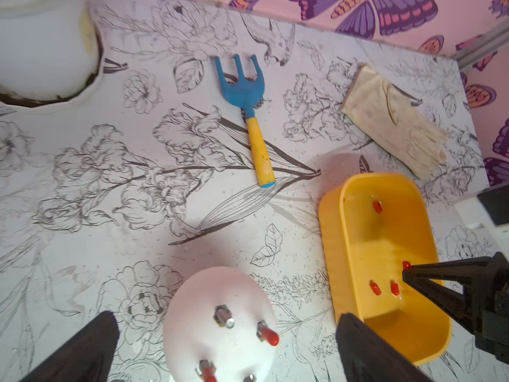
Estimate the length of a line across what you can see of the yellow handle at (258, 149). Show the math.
Real size ≈ 10.4 cm
Opposite edges: (251, 117), (268, 186)
Size in pixels = sqrt((268 - 251)^2 + (186 - 117)^2) = 71 px
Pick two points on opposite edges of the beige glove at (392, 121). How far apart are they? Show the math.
Real size ≈ 24.3 cm
Opposite edges: (351, 85), (440, 163)
Size in pixels = sqrt((440 - 351)^2 + (163 - 85)^2) = 118 px
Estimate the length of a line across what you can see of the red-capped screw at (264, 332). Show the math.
Real size ≈ 2.3 cm
Opposite edges: (257, 325), (277, 345)
Size in pixels = sqrt((277 - 257)^2 + (345 - 325)^2) = 28 px
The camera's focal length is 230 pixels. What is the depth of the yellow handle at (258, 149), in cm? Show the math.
Distance from the camera = focal length * real size / size in pixels = 230 * 10.4 / 71 = 33.7 cm
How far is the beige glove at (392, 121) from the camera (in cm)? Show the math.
Distance from the camera = focal length * real size / size in pixels = 230 * 24.3 / 118 = 47.4 cm
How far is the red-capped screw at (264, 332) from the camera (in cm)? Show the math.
Distance from the camera = focal length * real size / size in pixels = 230 * 2.3 / 28 = 18.9 cm
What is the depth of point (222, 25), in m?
0.389
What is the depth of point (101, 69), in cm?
29.9
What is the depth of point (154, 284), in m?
0.285
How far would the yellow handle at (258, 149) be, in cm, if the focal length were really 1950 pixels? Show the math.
Distance from the camera = focal length * real size / size in pixels = 1950 * 10.4 / 71 = 285.6 cm
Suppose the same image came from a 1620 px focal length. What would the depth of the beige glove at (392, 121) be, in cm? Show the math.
Distance from the camera = focal length * real size / size in pixels = 1620 * 24.3 / 118 = 333.6 cm
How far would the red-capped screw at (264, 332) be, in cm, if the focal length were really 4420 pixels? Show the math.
Distance from the camera = focal length * real size / size in pixels = 4420 * 2.3 / 28 = 363.1 cm
